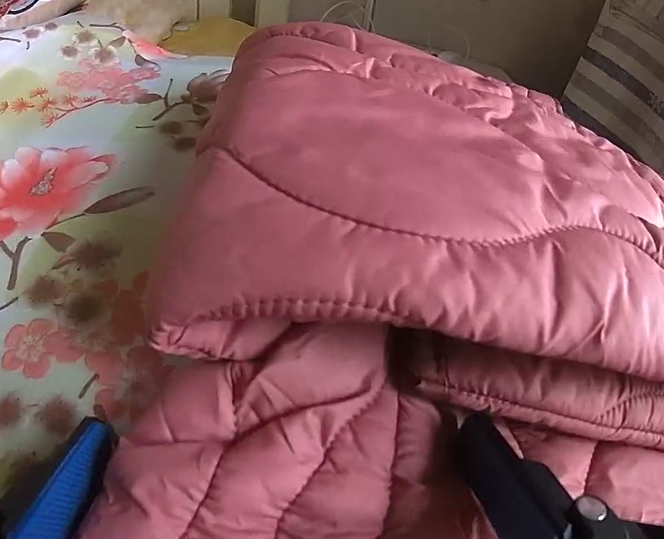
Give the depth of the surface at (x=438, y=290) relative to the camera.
Looks like 8.5 centimetres.
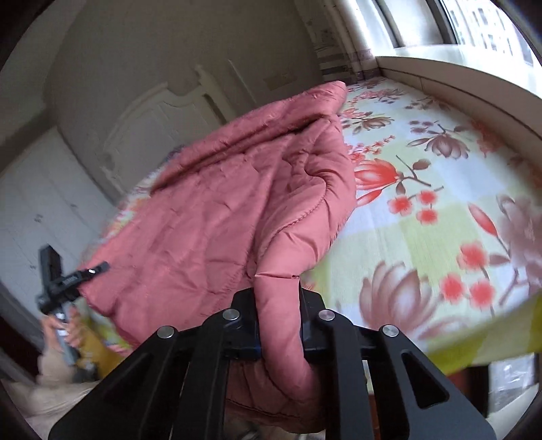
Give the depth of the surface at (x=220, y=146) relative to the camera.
Looks like 35.2 centimetres.
